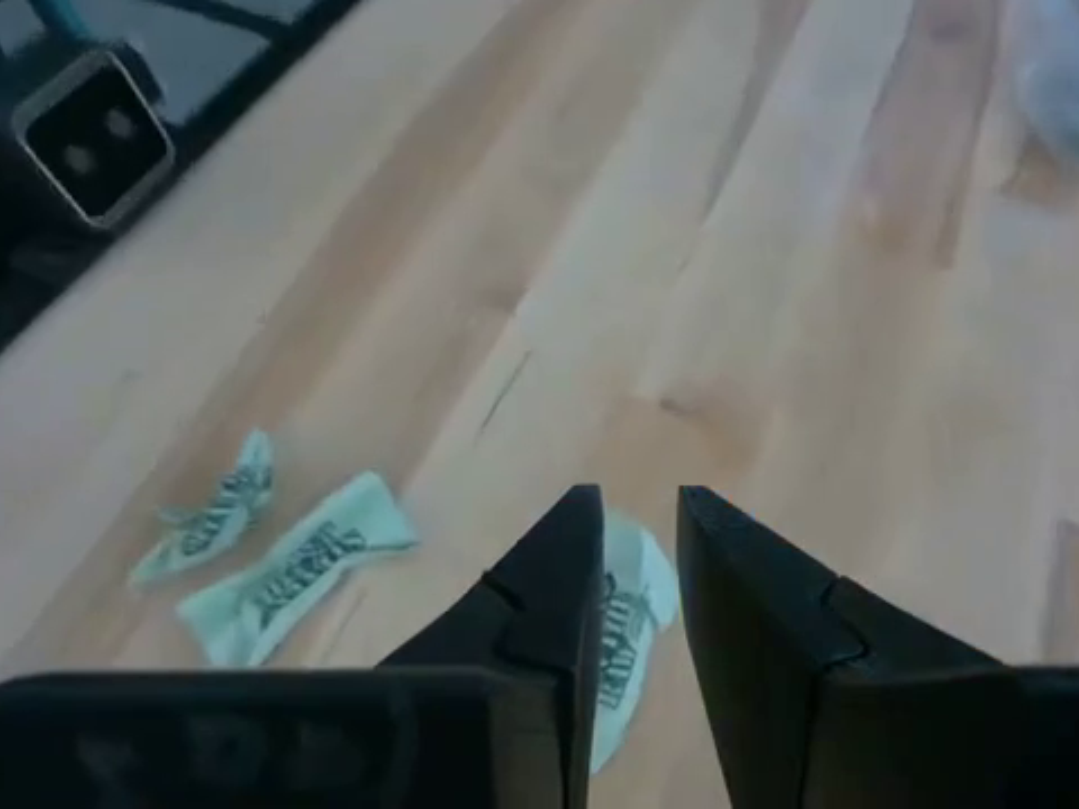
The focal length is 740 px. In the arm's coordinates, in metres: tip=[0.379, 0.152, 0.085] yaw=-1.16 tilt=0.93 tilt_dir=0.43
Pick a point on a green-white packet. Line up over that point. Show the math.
Green-white packet: at (207, 529)
Going straight down, the gripper lands at: (634, 665)
Error right in the image: about -0.111 m
Error up in the image: about 0.032 m
Image right, in the arm's axes = (cos(yaw), sin(yaw)) = (cos(-1.16), sin(-1.16)) = (0.399, -0.917)
Image up, in the arm's axes = (-sin(yaw), cos(yaw)) = (0.917, 0.399)
Move = error right * image right + error up * image up = -0.111 * (0.399, -0.917) + 0.032 * (0.917, 0.399) = (-0.015, 0.115) m
Goal = tip + move = (0.379, 0.152) + (-0.015, 0.115) = (0.364, 0.267) m
Length of the move = sqrt((-0.015)^2 + 0.115^2) = 0.116 m
Lined up to begin with (within 0.02 m)? 0.116 >= 0.02, so no
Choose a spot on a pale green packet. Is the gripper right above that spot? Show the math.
Pale green packet: at (241, 614)
Going straight down, the gripper lands at: (634, 665)
Error right in the image: about -0.100 m
Error up in the image: about 0.012 m
Image right, in the arm's axes = (cos(yaw), sin(yaw)) = (cos(-1.16), sin(-1.16)) = (0.399, -0.917)
Image up, in the arm's axes = (-sin(yaw), cos(yaw)) = (0.917, 0.399)
Move = error right * image right + error up * image up = -0.100 * (0.399, -0.917) + 0.012 * (0.917, 0.399) = (-0.029, 0.096) m
Goal = tip + move = (0.379, 0.152) + (-0.029, 0.096) = (0.350, 0.248) m
Length of the move = sqrt((-0.029)^2 + 0.096^2) = 0.100 m
Lined up (within 0.02 m)? 0.100 >= 0.02, so no
